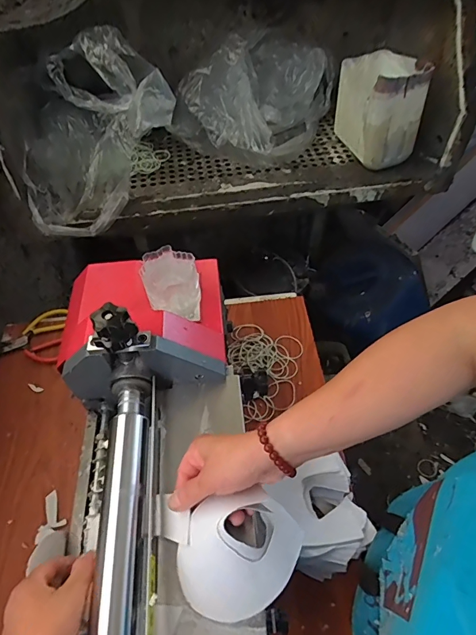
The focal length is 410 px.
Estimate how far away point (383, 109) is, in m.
0.801
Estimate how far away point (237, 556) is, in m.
0.348
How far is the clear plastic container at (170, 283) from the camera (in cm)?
57.1
